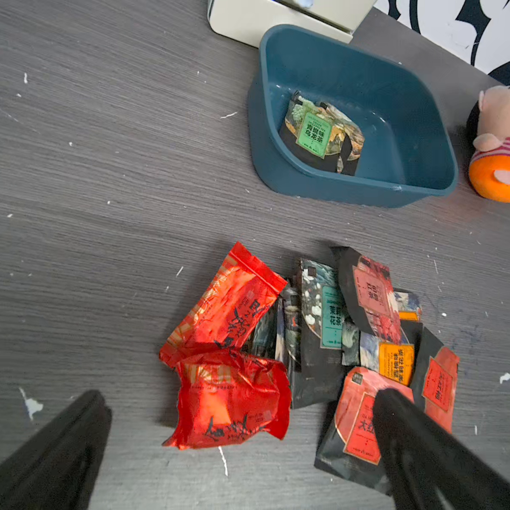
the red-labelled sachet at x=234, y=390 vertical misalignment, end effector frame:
down: 0.087 m
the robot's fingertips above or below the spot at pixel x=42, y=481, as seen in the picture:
above
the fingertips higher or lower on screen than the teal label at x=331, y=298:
lower
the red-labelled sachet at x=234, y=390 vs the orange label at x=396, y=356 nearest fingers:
the red-labelled sachet
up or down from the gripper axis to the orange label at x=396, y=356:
down
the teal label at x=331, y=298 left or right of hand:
right
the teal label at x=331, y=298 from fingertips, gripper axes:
right: 0.087 m; down: 0.063 m; forward: 0.143 m
